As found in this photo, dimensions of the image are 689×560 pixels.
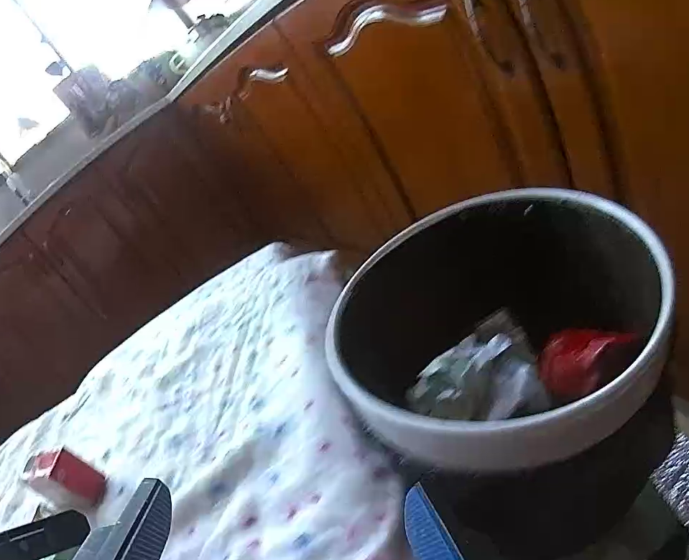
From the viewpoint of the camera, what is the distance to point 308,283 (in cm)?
40.4

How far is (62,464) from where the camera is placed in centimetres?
27.2

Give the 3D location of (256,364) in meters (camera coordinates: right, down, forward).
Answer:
(-0.067, 0.064, 0.328)

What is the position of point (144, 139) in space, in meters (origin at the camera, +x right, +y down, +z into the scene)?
(-0.704, -0.546, 1.457)

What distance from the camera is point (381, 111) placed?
72.8 centimetres

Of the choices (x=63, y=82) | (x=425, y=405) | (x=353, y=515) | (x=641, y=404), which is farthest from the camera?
(x=63, y=82)

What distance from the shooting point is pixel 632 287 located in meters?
0.236

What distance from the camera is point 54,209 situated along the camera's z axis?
133.3 centimetres

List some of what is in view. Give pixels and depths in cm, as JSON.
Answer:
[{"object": "bin", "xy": [454, 439], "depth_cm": 16.8}, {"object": "red carton", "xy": [66, 475], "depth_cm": 27.0}, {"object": "red wrapper", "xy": [587, 360], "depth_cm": 25.1}]

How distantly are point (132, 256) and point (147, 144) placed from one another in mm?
430

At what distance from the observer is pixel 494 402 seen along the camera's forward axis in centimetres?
22.6

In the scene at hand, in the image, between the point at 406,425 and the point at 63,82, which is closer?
the point at 406,425

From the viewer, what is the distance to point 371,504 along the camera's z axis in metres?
0.191

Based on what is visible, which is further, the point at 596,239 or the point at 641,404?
the point at 596,239

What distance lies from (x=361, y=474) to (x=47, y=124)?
222.7 cm

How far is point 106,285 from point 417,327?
4.881 feet

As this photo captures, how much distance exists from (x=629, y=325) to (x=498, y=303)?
0.353ft

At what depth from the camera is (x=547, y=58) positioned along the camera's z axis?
419 millimetres
